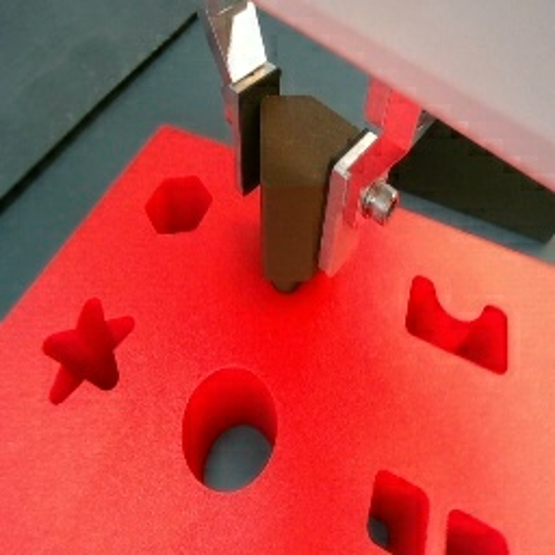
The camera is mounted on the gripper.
Input: What depth would a depth sensor at the camera report for the point at x=343, y=63 (cm)? Answer in a sentence.
Output: The depth is 34.7 cm.
Input: What depth would a depth sensor at the camera report for the point at x=308, y=521 (cm)? Answer in a sentence.
Output: The depth is 11.1 cm.
Input: What depth would a depth sensor at the camera report for the point at x=196, y=113 (cm)? Answer in a sentence.
Output: The depth is 30.8 cm.
Input: What depth would a depth sensor at the camera report for the point at x=33, y=395 (cm)? Answer in a sentence.
Output: The depth is 13.1 cm.
Input: What depth would a depth sensor at the camera report for the point at x=107, y=350 (cm)? Answer in a sentence.
Output: The depth is 16.5 cm.
Input: What depth would a depth sensor at the camera report for the point at x=213, y=456 (cm)? Answer in a sentence.
Output: The depth is 16.6 cm.
Input: From this vantage point, how far off is the point at x=456, y=350 (cm)? Answer in a sentence.
Output: The point at x=456, y=350 sits about 15.8 cm away.
